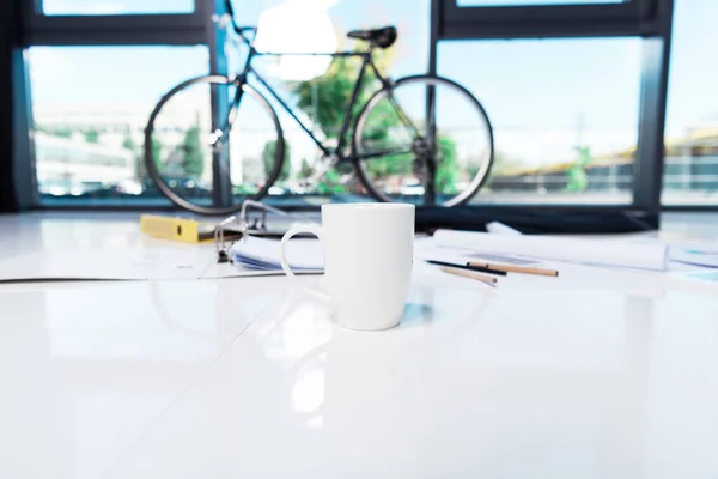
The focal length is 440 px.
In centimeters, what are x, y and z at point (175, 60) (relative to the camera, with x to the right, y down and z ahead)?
(-87, -85, 211)

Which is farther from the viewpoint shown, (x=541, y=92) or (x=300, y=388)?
(x=541, y=92)

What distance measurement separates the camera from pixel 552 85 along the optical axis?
213cm

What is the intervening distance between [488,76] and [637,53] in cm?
68

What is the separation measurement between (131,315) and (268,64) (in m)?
1.57

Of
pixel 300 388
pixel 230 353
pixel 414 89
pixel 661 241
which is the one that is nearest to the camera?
pixel 300 388

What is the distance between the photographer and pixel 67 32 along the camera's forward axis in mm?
2094

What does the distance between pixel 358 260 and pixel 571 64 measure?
213 cm

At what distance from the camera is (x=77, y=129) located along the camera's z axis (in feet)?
7.38

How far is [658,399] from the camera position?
32 cm

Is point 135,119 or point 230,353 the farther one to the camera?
point 135,119

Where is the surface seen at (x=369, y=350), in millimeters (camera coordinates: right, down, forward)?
(9, 101, 404)

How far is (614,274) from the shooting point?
734mm

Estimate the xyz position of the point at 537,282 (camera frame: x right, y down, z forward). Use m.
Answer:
(0.28, 0.07, 0.69)

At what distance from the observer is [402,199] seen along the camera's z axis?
2125 mm

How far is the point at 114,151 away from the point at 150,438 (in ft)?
7.80

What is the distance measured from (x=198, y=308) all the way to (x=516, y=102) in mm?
2016

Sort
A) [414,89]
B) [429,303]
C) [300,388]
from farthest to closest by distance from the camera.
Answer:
[414,89]
[429,303]
[300,388]

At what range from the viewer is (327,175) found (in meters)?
1.95

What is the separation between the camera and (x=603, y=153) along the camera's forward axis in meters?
2.22

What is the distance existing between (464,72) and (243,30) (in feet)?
3.35

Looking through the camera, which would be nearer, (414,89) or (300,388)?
(300,388)

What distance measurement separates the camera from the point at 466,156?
2.18m
